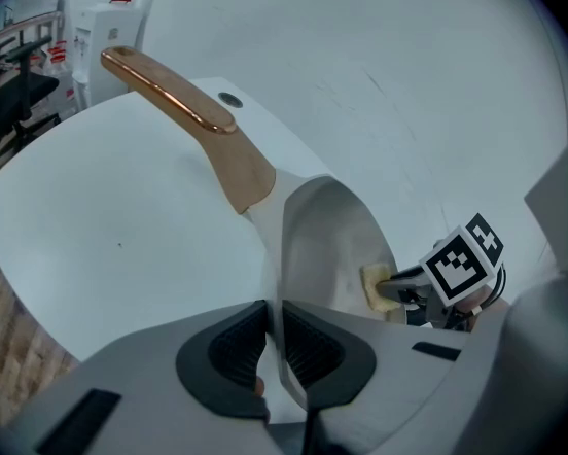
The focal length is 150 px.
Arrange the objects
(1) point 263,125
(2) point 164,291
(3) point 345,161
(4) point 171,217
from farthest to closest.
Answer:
1. (3) point 345,161
2. (1) point 263,125
3. (4) point 171,217
4. (2) point 164,291

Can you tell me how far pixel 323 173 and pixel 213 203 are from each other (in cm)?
37.1

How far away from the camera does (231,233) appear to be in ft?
0.611

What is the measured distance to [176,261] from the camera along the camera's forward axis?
134 mm

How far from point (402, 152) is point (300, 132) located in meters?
0.452

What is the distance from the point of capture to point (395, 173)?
628 millimetres

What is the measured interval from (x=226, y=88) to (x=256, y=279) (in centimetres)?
48.3

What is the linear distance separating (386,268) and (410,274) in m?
0.044

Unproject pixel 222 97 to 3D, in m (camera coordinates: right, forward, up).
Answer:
(-0.140, 0.291, 0.315)

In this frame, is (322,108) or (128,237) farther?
(322,108)

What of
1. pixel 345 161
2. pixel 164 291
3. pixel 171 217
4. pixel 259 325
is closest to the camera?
pixel 259 325

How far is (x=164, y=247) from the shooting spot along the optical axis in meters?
0.130

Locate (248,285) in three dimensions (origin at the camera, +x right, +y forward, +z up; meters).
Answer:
(-0.041, 0.174, -0.069)

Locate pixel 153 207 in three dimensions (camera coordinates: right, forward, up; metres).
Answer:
(-0.140, 0.135, 0.022)

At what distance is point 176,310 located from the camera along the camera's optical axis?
0.117 meters

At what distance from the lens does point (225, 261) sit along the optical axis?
0.168 metres

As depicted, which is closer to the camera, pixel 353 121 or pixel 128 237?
pixel 128 237

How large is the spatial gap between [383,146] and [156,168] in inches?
29.96

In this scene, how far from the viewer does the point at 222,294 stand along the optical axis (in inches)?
5.96

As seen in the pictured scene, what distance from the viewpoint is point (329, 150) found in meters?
0.637

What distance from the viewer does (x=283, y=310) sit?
0.094 metres

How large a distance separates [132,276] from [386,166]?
85.5 centimetres

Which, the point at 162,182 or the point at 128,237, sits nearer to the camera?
the point at 128,237
